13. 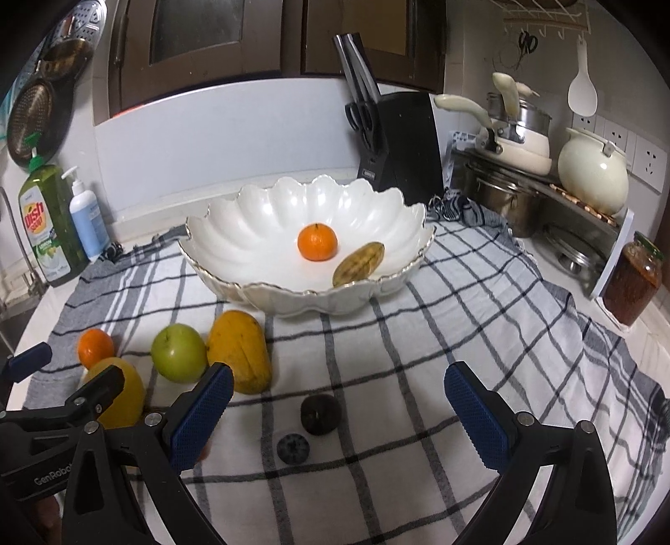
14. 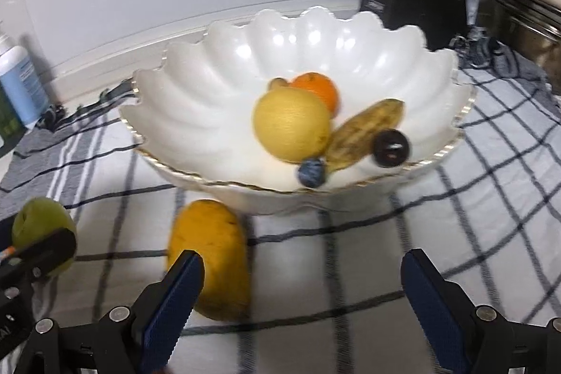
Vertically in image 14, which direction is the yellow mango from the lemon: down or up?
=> down
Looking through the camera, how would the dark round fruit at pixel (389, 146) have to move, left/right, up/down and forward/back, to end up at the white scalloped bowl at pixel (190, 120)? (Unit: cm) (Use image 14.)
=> 16.5 centimeters to the left, 3.0 centimeters up, 5.8 centimeters forward
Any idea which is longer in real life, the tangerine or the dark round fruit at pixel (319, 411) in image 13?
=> the tangerine
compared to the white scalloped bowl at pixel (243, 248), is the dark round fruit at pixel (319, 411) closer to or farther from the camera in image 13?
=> closer
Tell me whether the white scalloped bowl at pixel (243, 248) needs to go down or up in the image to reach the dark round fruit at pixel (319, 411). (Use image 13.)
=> down
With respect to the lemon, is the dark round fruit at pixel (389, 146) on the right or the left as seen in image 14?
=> right
